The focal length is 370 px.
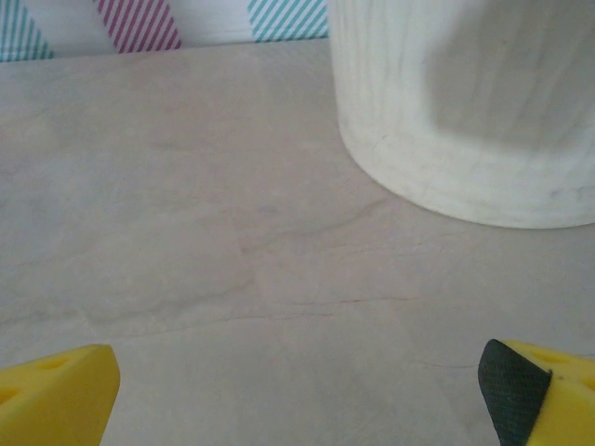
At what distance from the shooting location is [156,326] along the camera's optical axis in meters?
0.188

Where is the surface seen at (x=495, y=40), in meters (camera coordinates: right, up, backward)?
(0.073, 0.067, -0.131)

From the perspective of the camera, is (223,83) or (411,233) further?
(223,83)

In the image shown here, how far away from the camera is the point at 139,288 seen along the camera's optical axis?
0.205 m

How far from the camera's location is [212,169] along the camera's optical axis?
267mm

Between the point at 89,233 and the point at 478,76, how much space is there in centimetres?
23.8

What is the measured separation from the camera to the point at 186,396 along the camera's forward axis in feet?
0.535

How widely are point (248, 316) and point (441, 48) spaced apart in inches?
5.83

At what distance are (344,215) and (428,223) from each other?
1.91 inches

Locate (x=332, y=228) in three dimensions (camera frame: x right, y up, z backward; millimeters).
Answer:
(23, -2, -217)

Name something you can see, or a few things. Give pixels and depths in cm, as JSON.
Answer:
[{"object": "bin", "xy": [465, 103], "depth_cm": 15.5}]

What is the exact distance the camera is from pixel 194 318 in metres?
0.189

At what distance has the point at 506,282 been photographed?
180 mm

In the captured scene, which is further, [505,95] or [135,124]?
[135,124]

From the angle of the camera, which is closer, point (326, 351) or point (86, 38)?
point (326, 351)

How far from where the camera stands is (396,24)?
0.150 m

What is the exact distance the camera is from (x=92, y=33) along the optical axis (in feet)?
1.417

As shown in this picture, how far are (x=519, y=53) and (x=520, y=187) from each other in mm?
70
